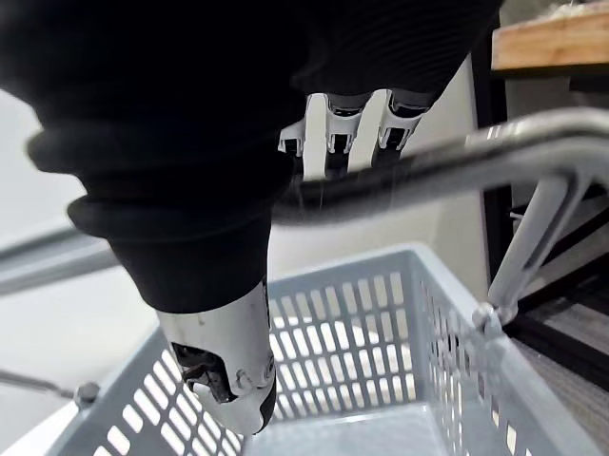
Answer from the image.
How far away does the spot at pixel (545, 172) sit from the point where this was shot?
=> 3.6 inches
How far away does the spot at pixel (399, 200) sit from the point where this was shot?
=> 4.0 inches
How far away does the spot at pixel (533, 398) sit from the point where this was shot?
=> 5.0 inches
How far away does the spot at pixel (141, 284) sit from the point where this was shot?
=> 3.0 inches
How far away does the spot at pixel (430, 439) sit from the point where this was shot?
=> 11.4 inches
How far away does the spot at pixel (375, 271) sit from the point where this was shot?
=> 11.2 inches
